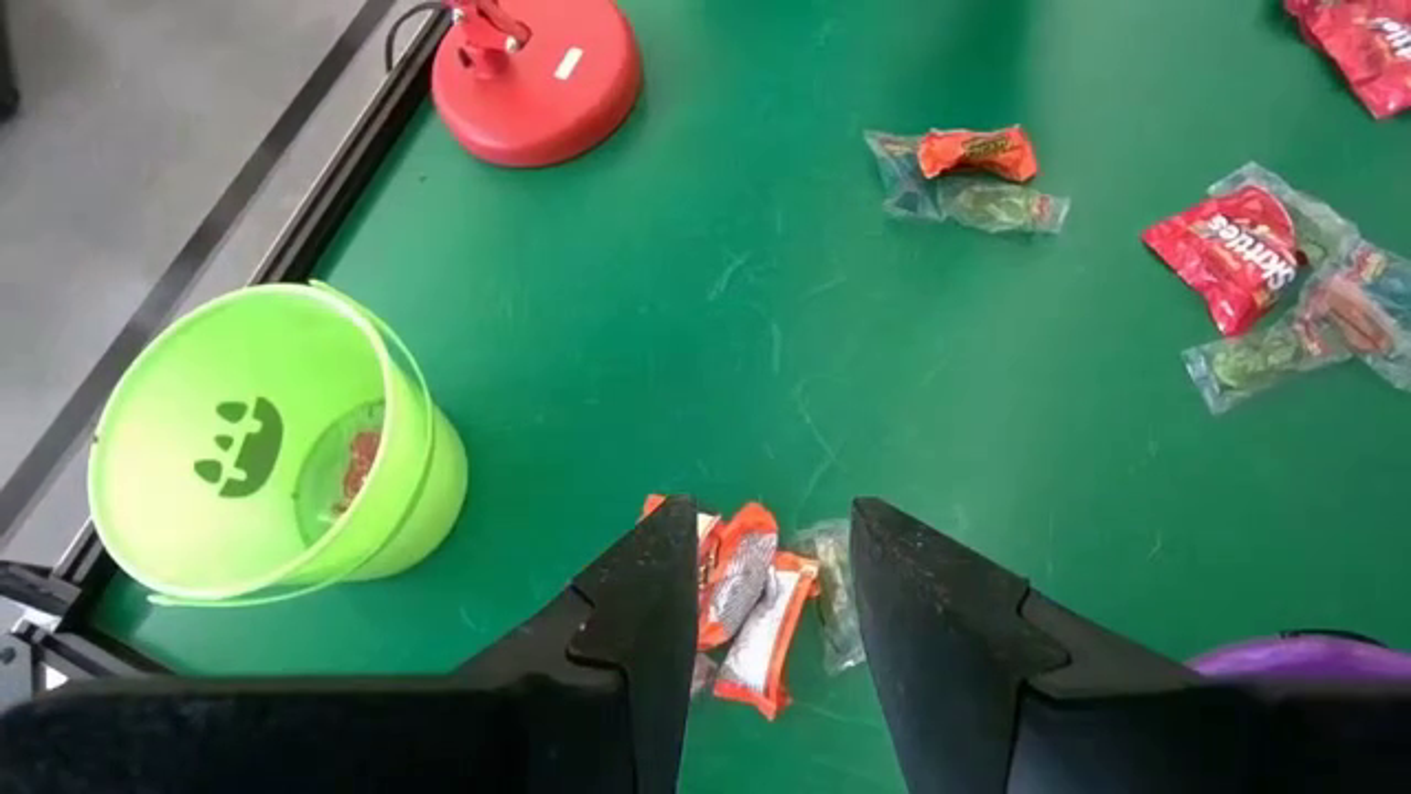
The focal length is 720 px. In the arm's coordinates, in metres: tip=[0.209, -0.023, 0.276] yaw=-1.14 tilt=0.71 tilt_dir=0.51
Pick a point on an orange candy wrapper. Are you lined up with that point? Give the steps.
Orange candy wrapper: pixel (752, 671)
Spot straight below the gripper: (772, 627)
Gap right in the image ≈ -0.011 m
Gap up in the image ≈ -0.021 m
Image right, in the arm's axes = (cos(yaw), sin(yaw)) = (cos(-1.14), sin(-1.14)) = (0.418, -0.909)
Image up, in the arm's axes = (-sin(yaw), cos(yaw)) = (0.909, 0.418)
Move = gap right × image right + gap up × image up = -0.011 × (0.418, -0.909) + (-0.021) × (0.909, 0.418) = (-0.024, 0.001) m
Goal = tip + move = (0.209, -0.023) + (-0.024, 0.001) = (0.185, -0.022) m
Distance to move = √((-0.024)² + 0.001²) = 0.024 m
Lined up (within 0.02 m)? 0.024 ≥ 0.02, so no
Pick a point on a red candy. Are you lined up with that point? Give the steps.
Red candy: pixel (1226, 243)
Spot straight below the gripper: (772, 627)
Gap right in the image ≈ 0.266 m
Gap up in the image ≈ 0.205 m
Image right, in the arm's axes = (cos(yaw), sin(yaw)) = (cos(-1.14), sin(-1.14)) = (0.418, -0.909)
Image up, in the arm's axes = (-sin(yaw), cos(yaw)) = (0.909, 0.418)
Move = gap right × image right + gap up × image up = 0.266 × (0.418, -0.909) + 0.205 × (0.909, 0.418) = (0.298, -0.156) m
Goal = tip + move = (0.209, -0.023) + (0.298, -0.156) = (0.507, -0.179) m
Distance to move = √(0.298² + (-0.156)²) = 0.336 m
Lined up (within 0.02 m)? 0.336 ≥ 0.02, so no
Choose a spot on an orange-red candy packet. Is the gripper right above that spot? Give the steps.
Orange-red candy packet: pixel (953, 151)
Spot straight below the gripper: (772, 627)
Gap right in the image ≈ 0.119 m
Gap up in the image ≈ 0.275 m
Image right, in the arm's axes = (cos(yaw), sin(yaw)) = (cos(-1.14), sin(-1.14)) = (0.418, -0.909)
Image up, in the arm's axes = (-sin(yaw), cos(yaw)) = (0.909, 0.418)
Move = gap right × image right + gap up × image up = 0.119 × (0.418, -0.909) + 0.275 × (0.909, 0.418) = (0.300, 0.007) m
Goal = tip + move = (0.209, -0.023) + (0.300, 0.007) = (0.509, -0.016) m
Distance to move = √(0.300² + 0.007²) = 0.300 m
Lined up (within 0.02 m)? 0.300 ≥ 0.02, so no
